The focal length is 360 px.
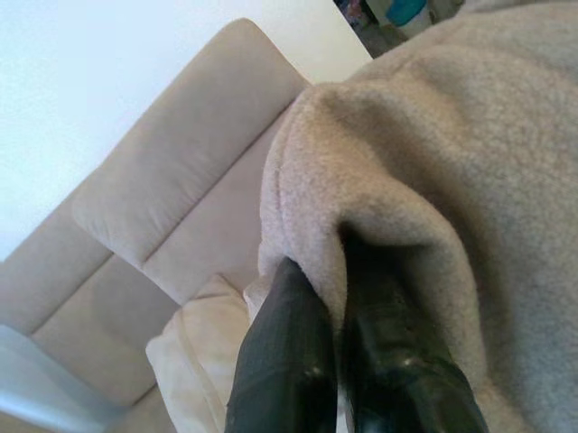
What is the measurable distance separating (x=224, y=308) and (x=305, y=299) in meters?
0.79

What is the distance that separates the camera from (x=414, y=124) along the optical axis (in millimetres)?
76

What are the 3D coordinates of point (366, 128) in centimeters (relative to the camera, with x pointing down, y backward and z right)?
(-2.0, -8.1, 1.8)

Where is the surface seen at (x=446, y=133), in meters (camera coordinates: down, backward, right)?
(-0.017, -0.073, 0.032)

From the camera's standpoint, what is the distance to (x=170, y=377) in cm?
78.8

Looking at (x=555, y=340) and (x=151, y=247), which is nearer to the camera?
(x=555, y=340)

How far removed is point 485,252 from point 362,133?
3.6 centimetres

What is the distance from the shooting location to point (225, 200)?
852mm

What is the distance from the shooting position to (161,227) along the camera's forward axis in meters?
0.84

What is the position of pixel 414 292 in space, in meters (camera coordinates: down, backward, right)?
(0.014, -0.069, 0.024)

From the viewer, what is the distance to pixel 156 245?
849 millimetres

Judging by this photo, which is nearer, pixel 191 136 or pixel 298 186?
pixel 298 186

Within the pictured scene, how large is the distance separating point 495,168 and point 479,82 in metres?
0.02

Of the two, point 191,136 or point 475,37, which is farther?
point 191,136

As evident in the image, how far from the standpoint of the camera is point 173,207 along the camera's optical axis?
837 millimetres

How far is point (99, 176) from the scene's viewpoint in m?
0.83

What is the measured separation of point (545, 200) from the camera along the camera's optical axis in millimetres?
66

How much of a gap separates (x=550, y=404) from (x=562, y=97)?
63mm

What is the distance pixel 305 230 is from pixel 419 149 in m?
0.03

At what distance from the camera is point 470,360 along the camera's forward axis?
7.1 centimetres

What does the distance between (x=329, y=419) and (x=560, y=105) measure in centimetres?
7.2
